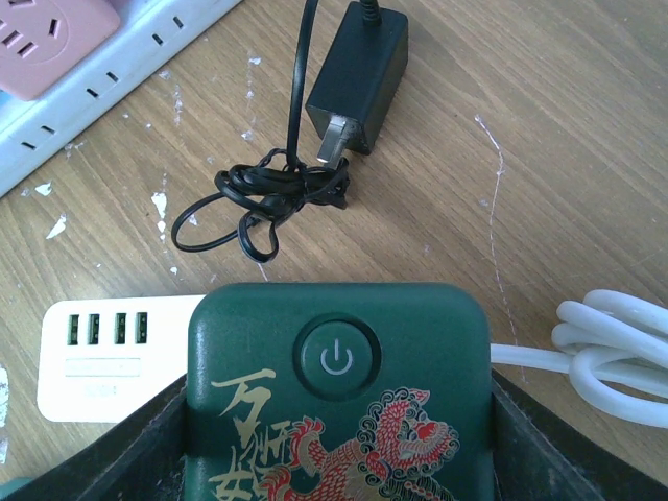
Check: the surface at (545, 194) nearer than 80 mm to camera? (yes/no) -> no
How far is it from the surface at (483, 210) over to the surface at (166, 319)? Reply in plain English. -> I'd say 139 mm.
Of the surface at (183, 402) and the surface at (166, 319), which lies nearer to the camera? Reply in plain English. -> The surface at (183, 402) is closer to the camera.
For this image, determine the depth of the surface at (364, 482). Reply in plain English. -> I'd say 69 mm.
